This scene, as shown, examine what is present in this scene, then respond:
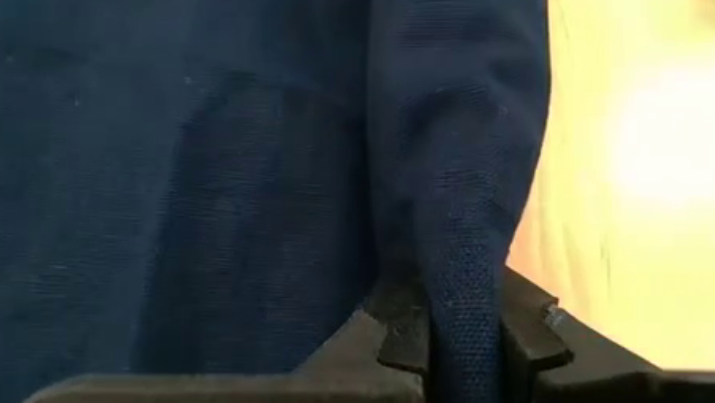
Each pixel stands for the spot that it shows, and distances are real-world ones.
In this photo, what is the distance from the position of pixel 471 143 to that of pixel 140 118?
71mm

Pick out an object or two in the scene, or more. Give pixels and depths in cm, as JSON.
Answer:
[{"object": "towel", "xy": [452, 295], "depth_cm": 7.9}]

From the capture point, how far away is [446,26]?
0.105 metres

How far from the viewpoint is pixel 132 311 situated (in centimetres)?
10.3

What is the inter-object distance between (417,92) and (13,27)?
87 millimetres

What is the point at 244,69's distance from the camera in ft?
0.396

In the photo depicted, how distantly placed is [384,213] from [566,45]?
8.4 centimetres

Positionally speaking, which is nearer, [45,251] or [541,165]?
[45,251]

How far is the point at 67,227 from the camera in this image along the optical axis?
10.5 cm

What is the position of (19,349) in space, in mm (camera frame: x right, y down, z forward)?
(-61, 27, 98)

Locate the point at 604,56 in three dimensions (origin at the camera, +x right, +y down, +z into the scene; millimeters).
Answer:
(74, -43, 147)

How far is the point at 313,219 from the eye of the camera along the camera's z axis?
0.377 feet

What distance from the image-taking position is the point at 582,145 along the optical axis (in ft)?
0.447

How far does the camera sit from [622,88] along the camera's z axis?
14.5 centimetres

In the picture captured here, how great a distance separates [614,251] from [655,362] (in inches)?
1.13

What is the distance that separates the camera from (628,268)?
0.130m

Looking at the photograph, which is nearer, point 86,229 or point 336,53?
point 86,229

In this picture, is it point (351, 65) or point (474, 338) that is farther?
point (351, 65)
